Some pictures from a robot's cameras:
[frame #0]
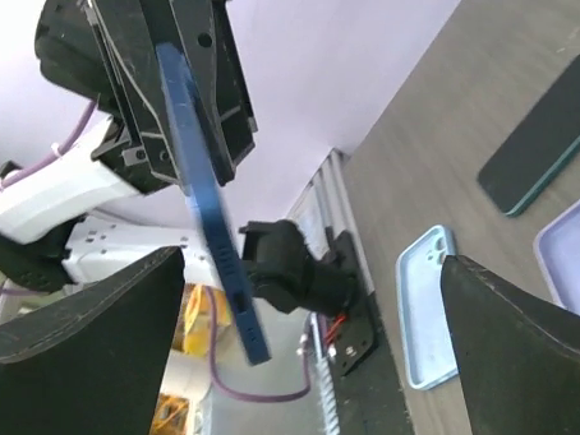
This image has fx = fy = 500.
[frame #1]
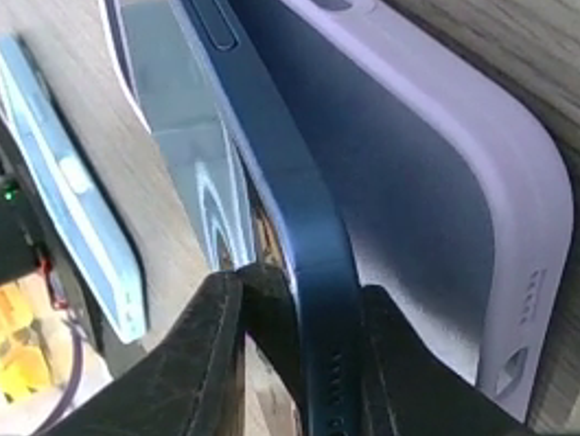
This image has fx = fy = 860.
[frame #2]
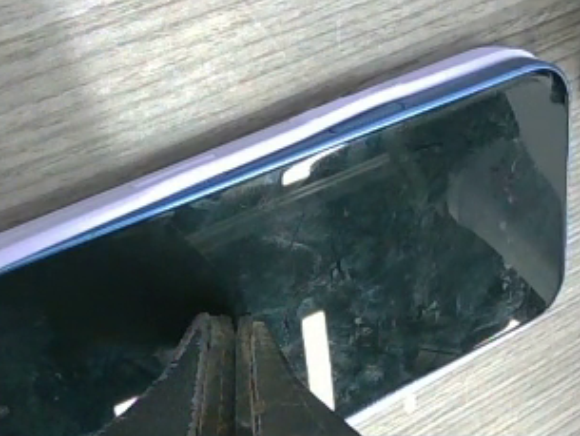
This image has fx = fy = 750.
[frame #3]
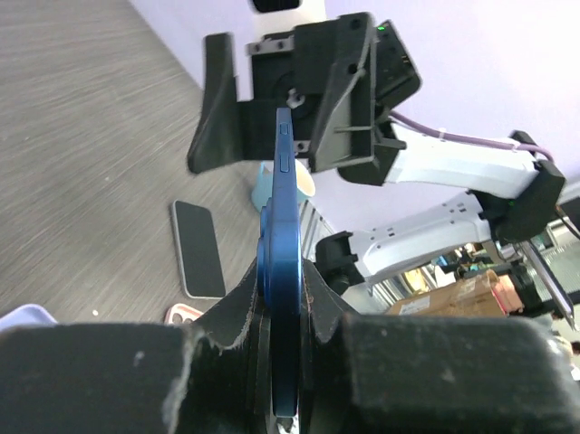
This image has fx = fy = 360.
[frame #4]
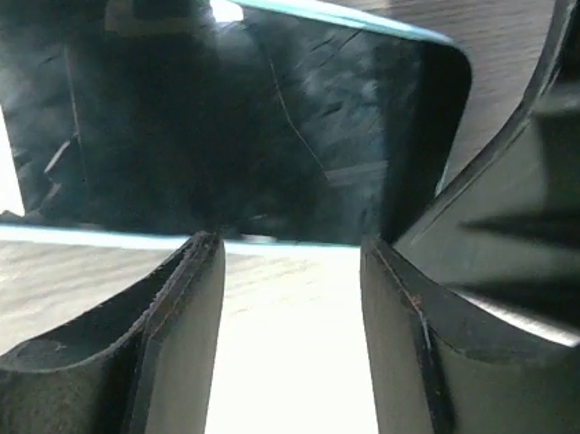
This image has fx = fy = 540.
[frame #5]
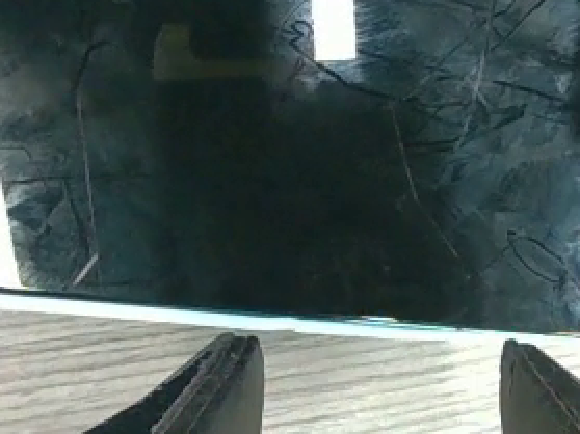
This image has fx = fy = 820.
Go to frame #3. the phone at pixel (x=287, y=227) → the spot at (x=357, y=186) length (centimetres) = 78
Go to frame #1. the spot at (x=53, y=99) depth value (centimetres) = 39
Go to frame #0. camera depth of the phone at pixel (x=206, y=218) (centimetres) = 13
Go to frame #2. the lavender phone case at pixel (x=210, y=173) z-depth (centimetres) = 15
